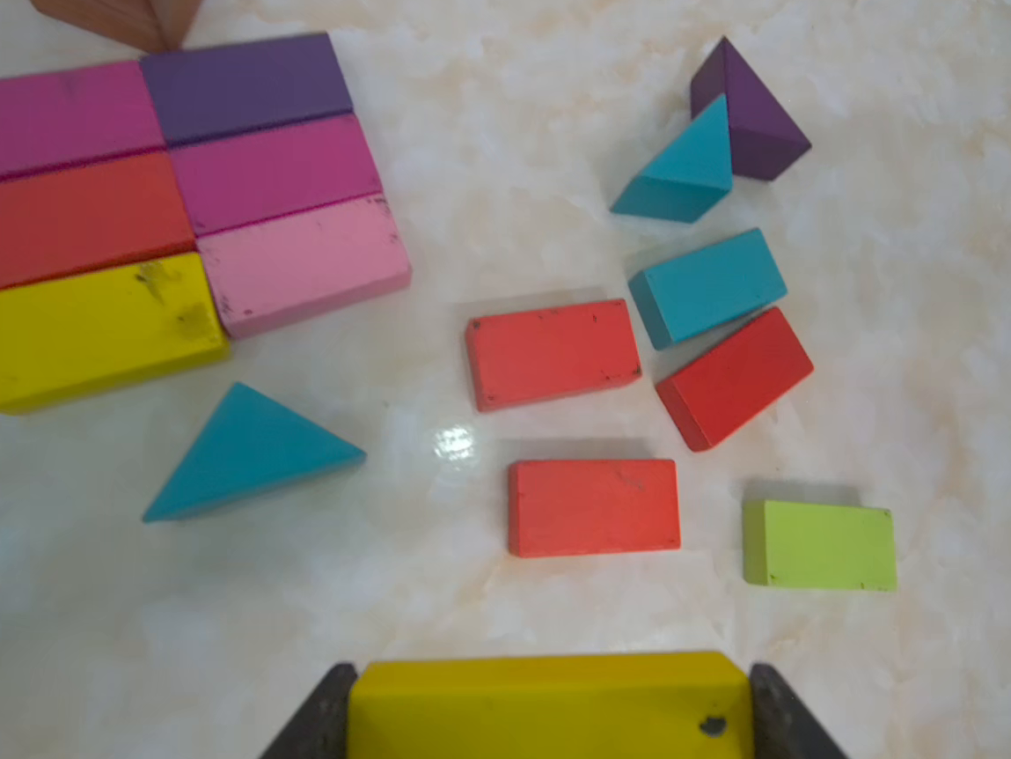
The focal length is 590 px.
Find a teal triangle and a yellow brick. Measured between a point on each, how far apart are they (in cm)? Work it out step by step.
Teal triangle: at (257, 447), depth ≈ 16.3 cm
Yellow brick: at (86, 333), depth ≈ 16.9 cm
Difference in the image plane ≈ 6.0 cm
Depth difference = 16.9 - 16.3 = 0.6 cm
Total distance = sqrt(difference in the image plane^2 + depth difference^2) = sqrt(6.0^2 + 0.6^2) = 6.0 cm
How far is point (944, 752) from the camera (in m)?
0.24
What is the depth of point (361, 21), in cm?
23.1
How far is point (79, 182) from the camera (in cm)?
17.6
